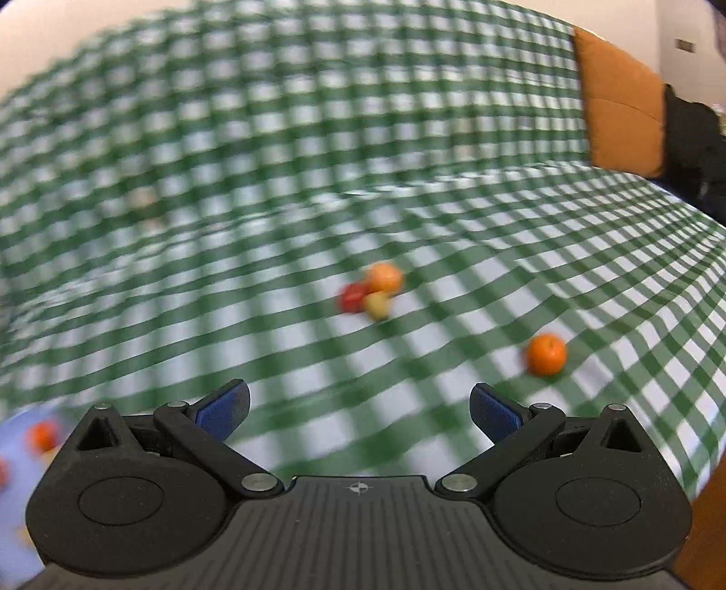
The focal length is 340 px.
the spot at pixel (571,414) camera depth	8.9 inches
lens-to-spot at pixel (445,68) distance	20.7 inches
range the spot at pixel (445,68) to the spot at pixel (543,283)	18.6 inches
depth order the spot at pixel (551,238) vs the spot at pixel (543,283) - farther	the spot at pixel (551,238)
estimated depth of the spot at pixel (171,377)	11.3 inches
camera depth of the spot at pixel (139,331)	13.3 inches
distance from camera to the spot at pixel (247,357)	12.1 inches
the spot at pixel (571,414)–the spot at pixel (247,357) distance	11.5 inches
